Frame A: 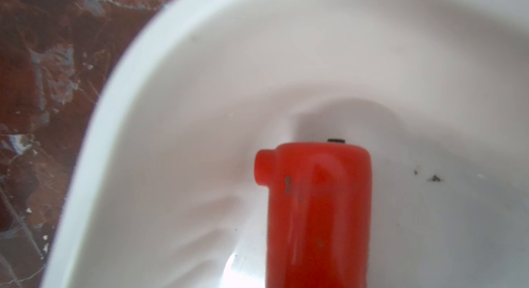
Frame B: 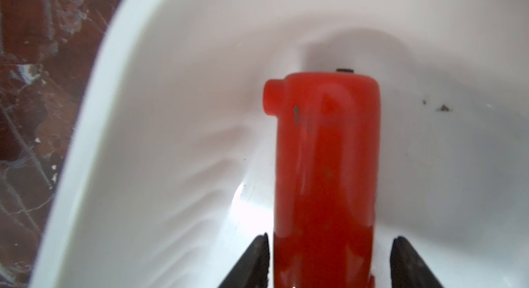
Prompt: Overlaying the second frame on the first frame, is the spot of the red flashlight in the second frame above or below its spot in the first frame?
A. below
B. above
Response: B.

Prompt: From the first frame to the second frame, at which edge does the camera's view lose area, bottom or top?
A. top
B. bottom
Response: A.

